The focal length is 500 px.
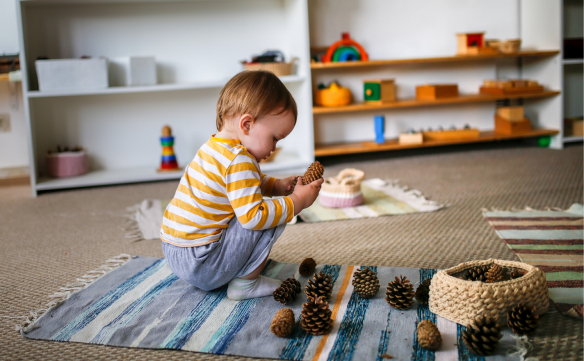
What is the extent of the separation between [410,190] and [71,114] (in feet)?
5.56

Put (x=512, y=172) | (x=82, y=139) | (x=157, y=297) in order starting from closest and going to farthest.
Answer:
(x=157, y=297), (x=512, y=172), (x=82, y=139)

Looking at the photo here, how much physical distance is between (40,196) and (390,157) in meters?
1.70

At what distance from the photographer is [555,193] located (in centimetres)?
175

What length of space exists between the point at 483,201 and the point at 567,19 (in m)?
1.77

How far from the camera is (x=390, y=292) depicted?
934mm

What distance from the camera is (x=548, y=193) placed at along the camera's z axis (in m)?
1.76

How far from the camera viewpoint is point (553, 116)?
2750 mm

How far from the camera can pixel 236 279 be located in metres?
1.02

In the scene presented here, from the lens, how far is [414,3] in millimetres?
2721

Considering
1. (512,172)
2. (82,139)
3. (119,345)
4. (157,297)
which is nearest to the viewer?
(119,345)

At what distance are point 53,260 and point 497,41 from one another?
2.40 meters

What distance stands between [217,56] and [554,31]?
5.87 feet

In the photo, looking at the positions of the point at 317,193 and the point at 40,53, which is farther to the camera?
the point at 40,53

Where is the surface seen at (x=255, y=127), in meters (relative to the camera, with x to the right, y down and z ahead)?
(-0.07, -0.10, 0.96)

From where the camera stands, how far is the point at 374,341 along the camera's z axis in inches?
32.3

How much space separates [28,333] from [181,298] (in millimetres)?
280

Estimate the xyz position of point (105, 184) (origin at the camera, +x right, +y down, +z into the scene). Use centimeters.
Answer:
(-86, 2, 230)

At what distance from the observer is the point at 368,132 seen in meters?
2.84

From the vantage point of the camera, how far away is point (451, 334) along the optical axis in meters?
0.83

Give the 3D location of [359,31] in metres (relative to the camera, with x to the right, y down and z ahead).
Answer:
(0.37, -0.81, 2.69)

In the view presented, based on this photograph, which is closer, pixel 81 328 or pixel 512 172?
pixel 81 328

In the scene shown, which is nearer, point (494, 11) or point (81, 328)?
point (81, 328)
